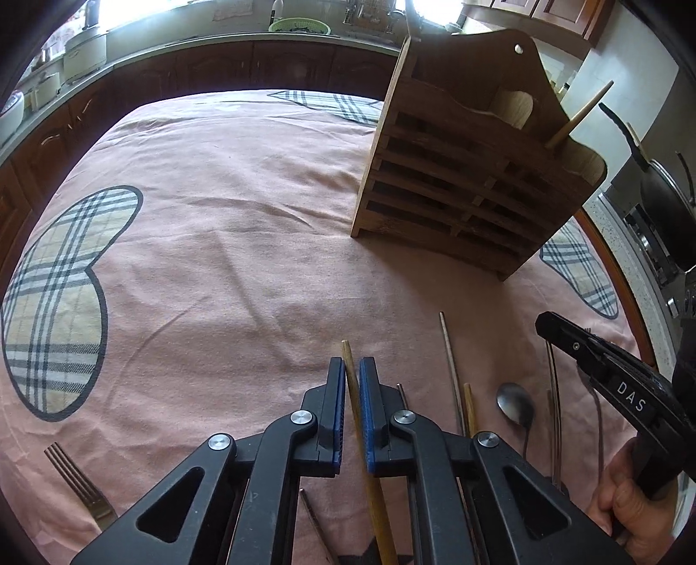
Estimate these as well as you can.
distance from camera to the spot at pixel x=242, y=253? about 146 millimetres
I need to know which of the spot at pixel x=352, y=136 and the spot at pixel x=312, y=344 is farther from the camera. the spot at pixel x=352, y=136
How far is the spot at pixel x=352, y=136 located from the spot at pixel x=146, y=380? about 281 millimetres
